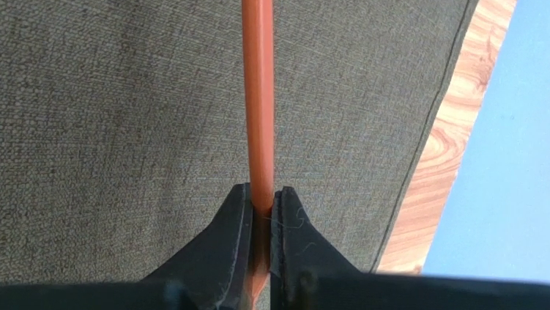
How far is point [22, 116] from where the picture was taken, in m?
Approx. 0.117 m.
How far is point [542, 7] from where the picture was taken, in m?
Approx. 0.412 m.
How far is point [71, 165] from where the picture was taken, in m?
Approx. 0.132 m.
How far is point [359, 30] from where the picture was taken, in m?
Approx. 0.217 m.
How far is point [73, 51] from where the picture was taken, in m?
Approx. 0.121 m.
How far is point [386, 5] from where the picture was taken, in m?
Approx. 0.227 m.
